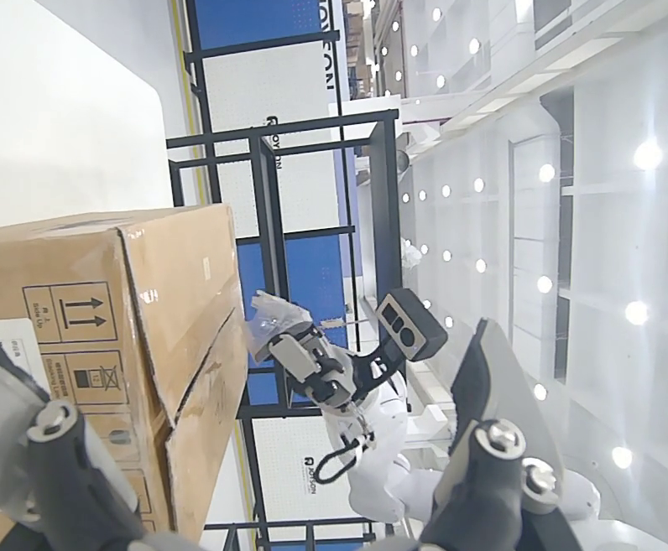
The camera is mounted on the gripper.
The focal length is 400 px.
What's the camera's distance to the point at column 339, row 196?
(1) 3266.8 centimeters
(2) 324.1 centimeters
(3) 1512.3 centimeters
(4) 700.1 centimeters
2
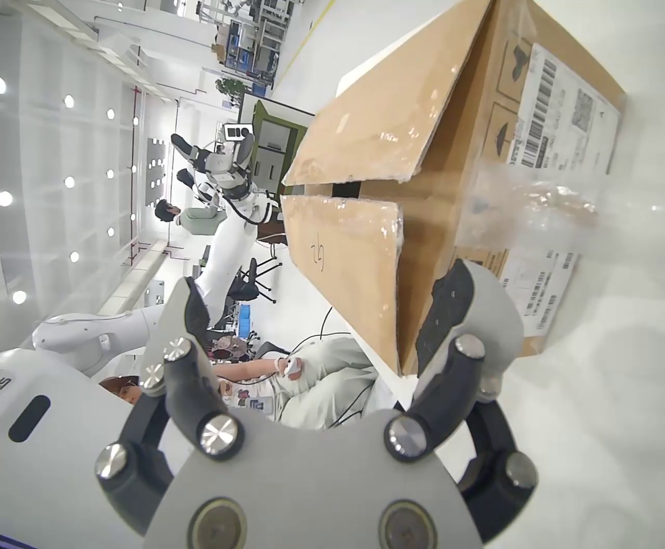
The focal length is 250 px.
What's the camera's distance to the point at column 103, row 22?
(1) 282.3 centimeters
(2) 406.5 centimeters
2
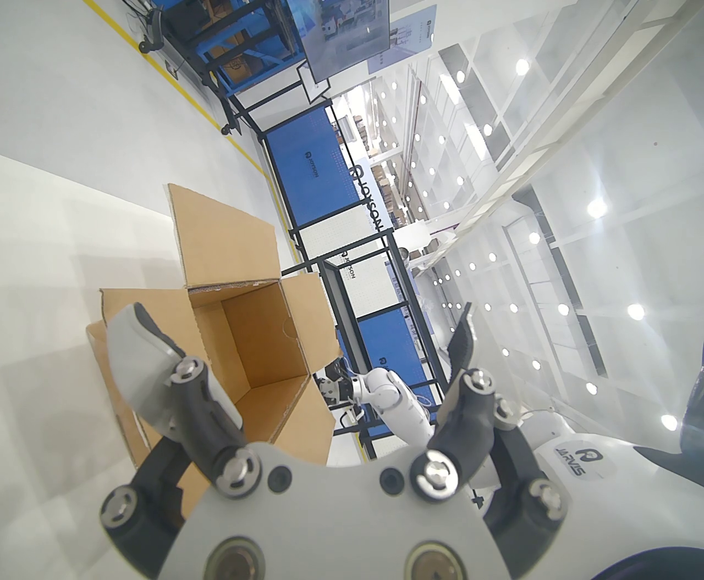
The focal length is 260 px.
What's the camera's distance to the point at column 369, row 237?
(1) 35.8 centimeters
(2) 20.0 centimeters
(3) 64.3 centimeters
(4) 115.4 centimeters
4
